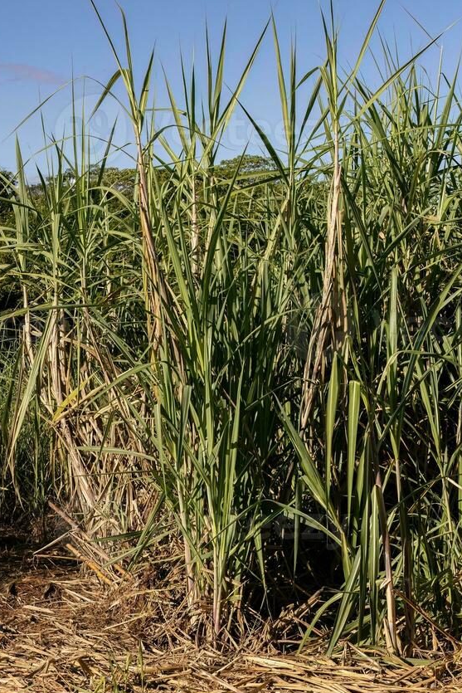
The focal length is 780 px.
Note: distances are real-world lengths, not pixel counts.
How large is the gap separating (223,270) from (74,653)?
3.91 feet

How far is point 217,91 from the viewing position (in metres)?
2.31

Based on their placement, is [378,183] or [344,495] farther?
[378,183]

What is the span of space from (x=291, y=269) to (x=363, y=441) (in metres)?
0.58

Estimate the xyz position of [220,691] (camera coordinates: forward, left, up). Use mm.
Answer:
(1979, 27, -870)

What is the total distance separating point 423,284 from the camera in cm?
240

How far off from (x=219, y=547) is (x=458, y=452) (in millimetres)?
736

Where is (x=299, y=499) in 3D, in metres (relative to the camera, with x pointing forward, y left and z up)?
(2.11, -0.19, -0.41)

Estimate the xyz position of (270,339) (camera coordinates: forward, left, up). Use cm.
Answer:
(212, -11, 2)

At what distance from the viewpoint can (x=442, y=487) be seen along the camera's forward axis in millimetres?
2229

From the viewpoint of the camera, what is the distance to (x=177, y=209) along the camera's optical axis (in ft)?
7.31

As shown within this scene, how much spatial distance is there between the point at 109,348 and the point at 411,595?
1288mm

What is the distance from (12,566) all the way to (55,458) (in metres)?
0.47

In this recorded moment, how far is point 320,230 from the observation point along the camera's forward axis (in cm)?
244

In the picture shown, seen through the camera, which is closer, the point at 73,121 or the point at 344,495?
the point at 344,495

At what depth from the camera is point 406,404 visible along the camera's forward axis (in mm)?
2250

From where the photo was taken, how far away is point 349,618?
228 centimetres

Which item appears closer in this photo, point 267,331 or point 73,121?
point 267,331

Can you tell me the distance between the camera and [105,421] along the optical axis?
2.67 meters

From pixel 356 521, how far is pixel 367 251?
71cm

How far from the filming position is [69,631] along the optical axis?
2462mm
